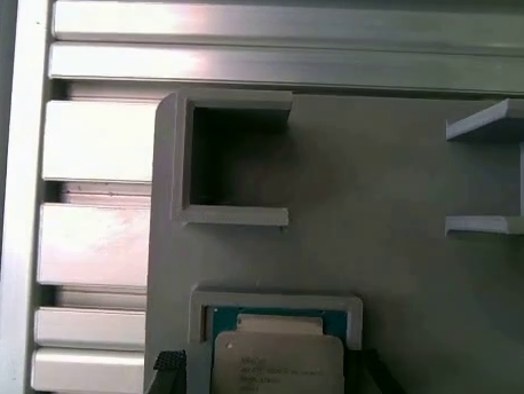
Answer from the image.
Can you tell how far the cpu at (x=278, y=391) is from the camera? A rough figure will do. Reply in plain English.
The cpu at (x=278, y=391) lies at roughly 15 centimetres from the camera.
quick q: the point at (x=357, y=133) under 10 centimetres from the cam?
no
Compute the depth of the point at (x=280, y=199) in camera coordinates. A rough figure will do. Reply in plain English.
The camera sees the point at (x=280, y=199) at a depth of 17 centimetres.
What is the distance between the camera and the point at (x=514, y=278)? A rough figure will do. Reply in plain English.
The point at (x=514, y=278) sits 17 centimetres from the camera.
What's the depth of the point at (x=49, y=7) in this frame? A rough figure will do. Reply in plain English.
From the viewpoint of this photo, the point at (x=49, y=7) is 17 centimetres away.
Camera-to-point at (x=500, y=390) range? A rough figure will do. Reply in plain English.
The camera sees the point at (x=500, y=390) at a depth of 17 centimetres.
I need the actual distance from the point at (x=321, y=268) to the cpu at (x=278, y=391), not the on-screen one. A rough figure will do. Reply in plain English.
Measured in 3D, the distance from the point at (x=321, y=268) to the cpu at (x=278, y=391) is 4 centimetres.
